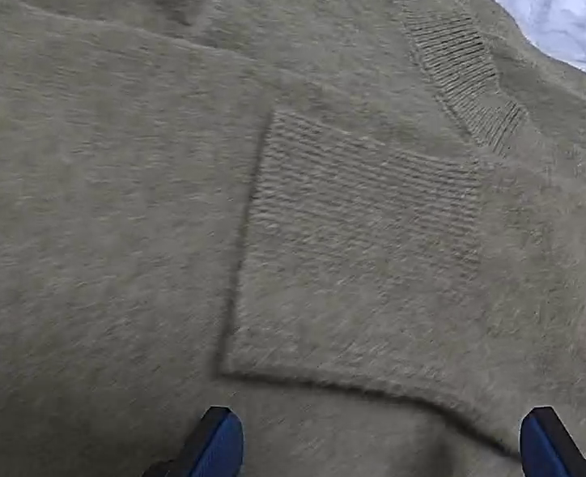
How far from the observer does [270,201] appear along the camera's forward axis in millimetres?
137

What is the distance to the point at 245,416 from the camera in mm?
117

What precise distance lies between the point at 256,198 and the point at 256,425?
5.9 centimetres

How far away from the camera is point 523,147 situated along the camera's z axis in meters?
0.180

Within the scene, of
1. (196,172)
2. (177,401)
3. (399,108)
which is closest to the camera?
(177,401)

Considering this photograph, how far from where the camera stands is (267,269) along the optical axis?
0.130 m

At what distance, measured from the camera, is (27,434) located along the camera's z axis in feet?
0.327

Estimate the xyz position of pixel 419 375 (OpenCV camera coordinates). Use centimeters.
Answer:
(3.5, 3.8, 13.2)

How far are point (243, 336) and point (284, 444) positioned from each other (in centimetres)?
2.9

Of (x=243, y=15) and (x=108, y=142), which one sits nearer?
(x=108, y=142)

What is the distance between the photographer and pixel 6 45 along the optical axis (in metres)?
0.126

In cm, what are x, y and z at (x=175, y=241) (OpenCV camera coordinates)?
(-3.0, 0.1, 12.6)

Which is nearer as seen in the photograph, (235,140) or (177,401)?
(177,401)

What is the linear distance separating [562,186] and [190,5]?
0.154 metres

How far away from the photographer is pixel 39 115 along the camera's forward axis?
12.3 cm

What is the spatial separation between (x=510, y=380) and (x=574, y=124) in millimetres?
126

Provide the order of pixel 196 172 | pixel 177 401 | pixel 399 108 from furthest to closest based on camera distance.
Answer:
pixel 399 108
pixel 196 172
pixel 177 401

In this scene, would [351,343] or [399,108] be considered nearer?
[351,343]

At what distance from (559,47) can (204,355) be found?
222 mm

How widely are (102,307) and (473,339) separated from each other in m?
0.105

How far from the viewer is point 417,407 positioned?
0.131m

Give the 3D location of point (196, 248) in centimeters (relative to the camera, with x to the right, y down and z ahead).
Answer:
(-2.5, 0.2, 12.7)

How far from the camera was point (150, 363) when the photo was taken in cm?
11.4
